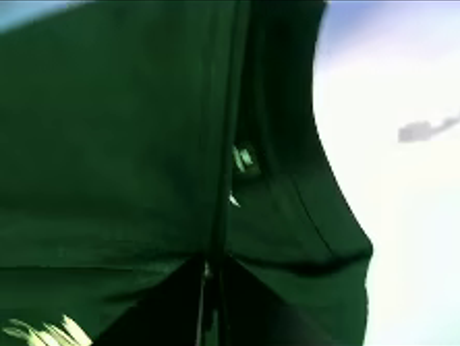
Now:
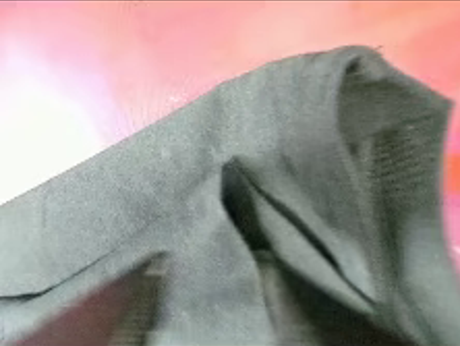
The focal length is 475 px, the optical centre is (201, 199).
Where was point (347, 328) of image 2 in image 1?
on the gripper
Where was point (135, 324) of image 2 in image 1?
on the gripper
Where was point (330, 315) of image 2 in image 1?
on the gripper
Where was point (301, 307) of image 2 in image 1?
on the gripper
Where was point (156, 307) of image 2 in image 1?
on the gripper
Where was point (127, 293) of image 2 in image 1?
on the gripper
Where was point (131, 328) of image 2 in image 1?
on the gripper
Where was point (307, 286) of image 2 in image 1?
on the gripper
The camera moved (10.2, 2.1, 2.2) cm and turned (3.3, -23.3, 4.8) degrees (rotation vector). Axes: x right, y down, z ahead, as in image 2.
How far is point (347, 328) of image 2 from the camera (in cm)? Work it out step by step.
In image 1: it moves with the camera, so can't triangulate
Estimated depth ≈ 10.8 cm
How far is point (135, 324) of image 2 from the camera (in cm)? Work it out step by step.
In image 1: it moves with the camera, so can't triangulate
Estimated depth ≈ 11.9 cm
